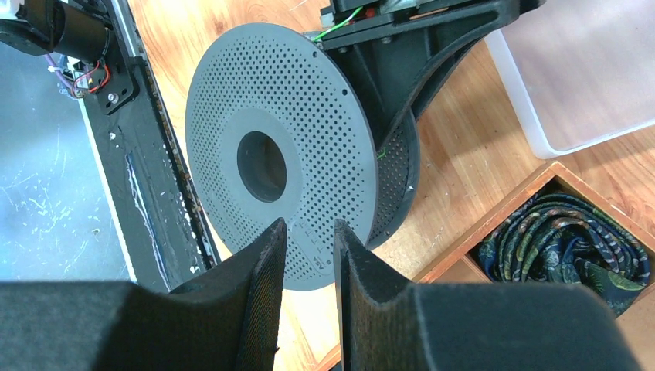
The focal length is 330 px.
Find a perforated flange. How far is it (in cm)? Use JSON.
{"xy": [280, 142], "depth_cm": 22.9}
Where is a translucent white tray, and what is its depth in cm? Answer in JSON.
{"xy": [574, 53], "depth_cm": 25.1}
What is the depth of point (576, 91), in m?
0.250
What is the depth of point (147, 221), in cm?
43.2
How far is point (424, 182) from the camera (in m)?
0.297
